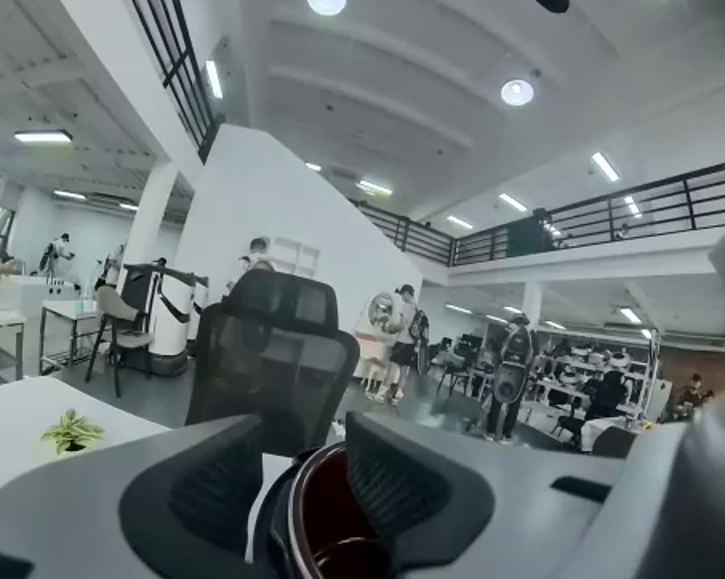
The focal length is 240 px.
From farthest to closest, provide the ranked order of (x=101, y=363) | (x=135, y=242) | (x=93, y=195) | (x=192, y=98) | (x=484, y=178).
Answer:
(x=484, y=178) > (x=93, y=195) > (x=192, y=98) > (x=135, y=242) > (x=101, y=363)

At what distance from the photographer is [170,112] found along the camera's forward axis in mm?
1757

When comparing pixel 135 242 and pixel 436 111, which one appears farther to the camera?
pixel 436 111

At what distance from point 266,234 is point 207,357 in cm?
305.9

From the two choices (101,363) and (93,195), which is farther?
(93,195)

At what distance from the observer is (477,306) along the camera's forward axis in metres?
6.66

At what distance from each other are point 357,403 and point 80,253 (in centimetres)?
660.5

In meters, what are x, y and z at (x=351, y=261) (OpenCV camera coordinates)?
(-0.169, -0.443, 3.832)

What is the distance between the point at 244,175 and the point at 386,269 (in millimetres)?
2764

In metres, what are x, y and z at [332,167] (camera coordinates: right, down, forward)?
(-0.769, -3.556, 6.594)

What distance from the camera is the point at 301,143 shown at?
232.55 inches

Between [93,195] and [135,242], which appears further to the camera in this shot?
[93,195]

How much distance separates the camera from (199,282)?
2.61 metres

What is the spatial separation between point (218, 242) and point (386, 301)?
277.0 cm

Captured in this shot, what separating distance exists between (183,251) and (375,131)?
517.3 cm

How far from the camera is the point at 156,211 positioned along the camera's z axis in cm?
216.3

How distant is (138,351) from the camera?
1621mm

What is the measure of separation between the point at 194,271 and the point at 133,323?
1.55m

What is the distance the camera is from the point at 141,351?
64.35 inches

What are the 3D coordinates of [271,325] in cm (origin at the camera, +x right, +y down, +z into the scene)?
(-28.0, 11.4, 71.1)

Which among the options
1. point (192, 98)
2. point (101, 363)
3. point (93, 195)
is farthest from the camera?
point (93, 195)

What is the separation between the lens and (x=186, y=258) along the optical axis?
2941 mm

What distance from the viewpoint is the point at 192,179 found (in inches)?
113.80
